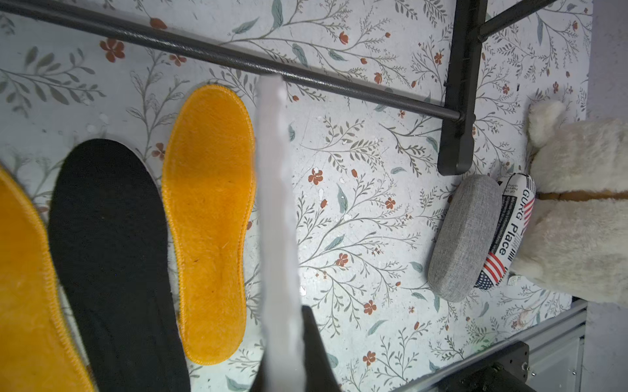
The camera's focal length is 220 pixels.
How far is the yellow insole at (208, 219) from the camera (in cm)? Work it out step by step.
Real span ~ 23.7 cm
Edge pixels: (208, 85), (208, 364)
Apparent span = 364 - 85 = 279 px
Distance = focal length * real span / apparent span = 220 * 23.7 / 279 = 18.7 cm
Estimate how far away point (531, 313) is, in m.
0.378
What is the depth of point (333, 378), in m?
0.065
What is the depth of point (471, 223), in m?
0.273
